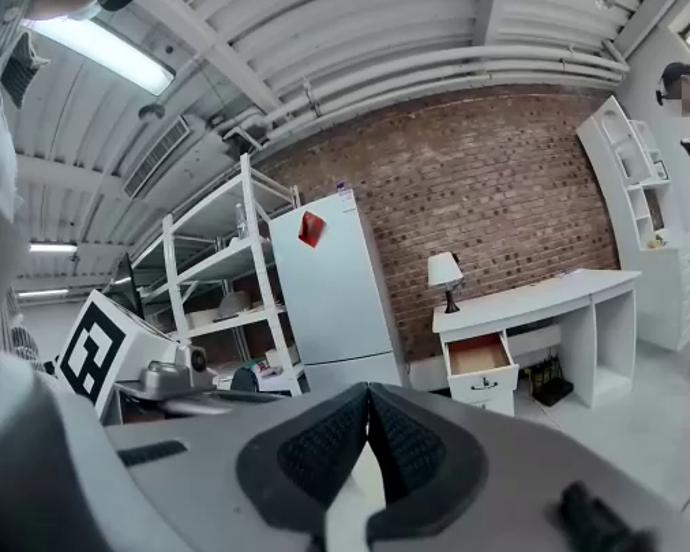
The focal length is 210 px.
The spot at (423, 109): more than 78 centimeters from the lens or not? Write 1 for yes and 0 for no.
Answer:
1
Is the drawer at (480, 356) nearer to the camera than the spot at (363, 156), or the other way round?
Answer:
The drawer at (480, 356).
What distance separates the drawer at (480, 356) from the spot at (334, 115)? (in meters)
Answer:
2.094 meters.
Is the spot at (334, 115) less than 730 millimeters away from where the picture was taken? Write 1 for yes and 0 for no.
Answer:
0
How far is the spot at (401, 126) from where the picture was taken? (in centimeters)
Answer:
153.2 centimeters.
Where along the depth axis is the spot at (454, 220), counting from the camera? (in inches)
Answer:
56.0 inches.
